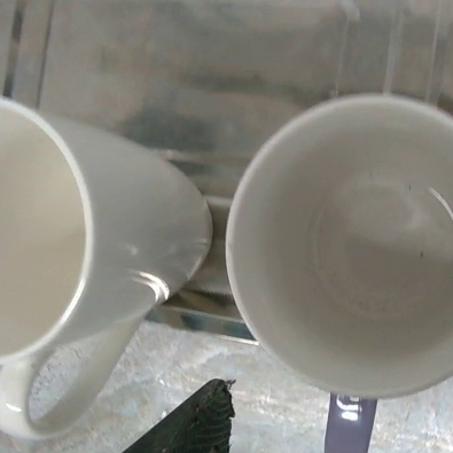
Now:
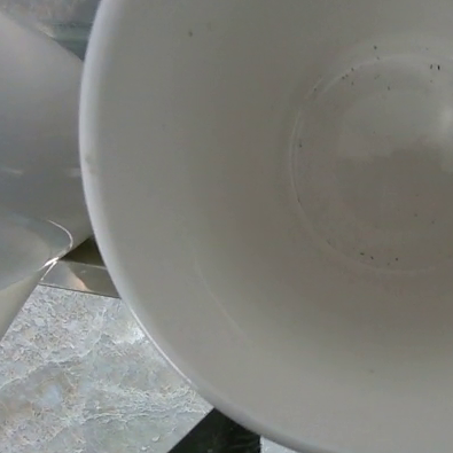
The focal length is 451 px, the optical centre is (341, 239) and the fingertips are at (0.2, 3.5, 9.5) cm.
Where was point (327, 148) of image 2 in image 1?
[338, 238]
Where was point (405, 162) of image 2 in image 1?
[388, 249]
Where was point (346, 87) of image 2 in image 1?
[352, 197]
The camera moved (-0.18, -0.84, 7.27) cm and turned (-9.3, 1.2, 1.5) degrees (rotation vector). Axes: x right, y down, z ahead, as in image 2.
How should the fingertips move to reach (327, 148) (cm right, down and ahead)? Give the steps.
In image 1: (338, 238)
Lens distortion: small, but there's too little parallax to triangulate reliably
Depth ≈ 13.2 cm
Right of the camera = (x - centre x) * depth / focal length = (327 - 341) * 13.2 / 451 = -0.4 cm
Down from the camera = (y - centre y) * depth / focal length = (148 - 239) * 13.2 / 451 = -2.7 cm
Offset = (right, down, depth) - fingertips = (-0.4, -2.7, 13.2) - (0.2, 3.5, 9.5) = (-0.6, -6.2, 3.7) cm
Would the fingertips close on that exact spot? no
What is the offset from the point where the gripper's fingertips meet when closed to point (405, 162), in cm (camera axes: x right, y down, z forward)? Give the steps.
In image 1: (388, 249)
Lens distortion: small
Without the rotation = (388, 249) rotated by (9.3, -1.2, -1.5) degrees = (378, 174)
Parallax in x = 378 - 405 = -27 px
Pixels from centre = 378 - 341 = 37 px
Depth = (focal length * move right - pixels from centre * move ahead) / parallax = (451 * (-0.18) - 37 * 7.27) / (-27) = (-81.18 - 268.99) / (-27) = -350.17 / (-27) = 13.0 cm
Right of the camera = (x - centre x) * depth / focal length = (405 - 341) * 13.0 / 451 = 1.8 cm
Down from the camera = (y - centre y) * depth / focal length = (162 - 239) * 13.0 / 451 = -2.2 cm
Offset = (right, down, depth) - fingertips = (1.8, -2.2, 13.0) - (0.2, 3.5, 9.5) = (1.6, -5.7, 3.5) cm
Would the fingertips close on that exact spot? no
